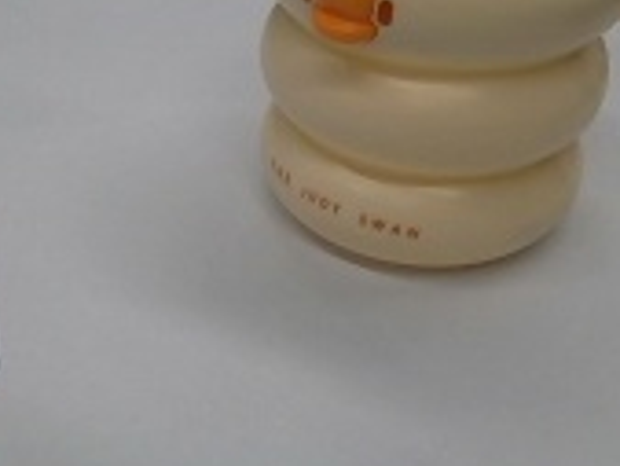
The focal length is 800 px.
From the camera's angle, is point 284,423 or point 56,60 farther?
point 56,60

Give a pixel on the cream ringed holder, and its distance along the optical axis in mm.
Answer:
(438,45), 189 mm

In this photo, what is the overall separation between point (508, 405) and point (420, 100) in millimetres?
79

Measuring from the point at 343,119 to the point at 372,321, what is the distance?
0.057m

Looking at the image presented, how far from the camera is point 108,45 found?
35.3 cm

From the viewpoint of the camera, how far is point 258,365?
208 mm

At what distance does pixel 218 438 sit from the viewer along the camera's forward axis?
0.625ft

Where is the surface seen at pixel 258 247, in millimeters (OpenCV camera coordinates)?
(-16, 4, 245)

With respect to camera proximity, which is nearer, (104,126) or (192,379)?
(192,379)

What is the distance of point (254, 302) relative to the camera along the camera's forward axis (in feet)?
0.745

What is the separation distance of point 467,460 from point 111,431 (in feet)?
0.275

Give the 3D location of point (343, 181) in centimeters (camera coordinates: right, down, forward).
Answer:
(0.9, -1.4, 22.2)

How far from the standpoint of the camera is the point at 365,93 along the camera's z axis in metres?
0.202

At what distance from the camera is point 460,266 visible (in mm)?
231

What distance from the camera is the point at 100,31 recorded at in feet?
1.194

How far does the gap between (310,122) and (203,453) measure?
0.090 metres

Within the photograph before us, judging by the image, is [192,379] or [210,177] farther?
[210,177]

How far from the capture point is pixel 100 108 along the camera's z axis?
0.308 metres
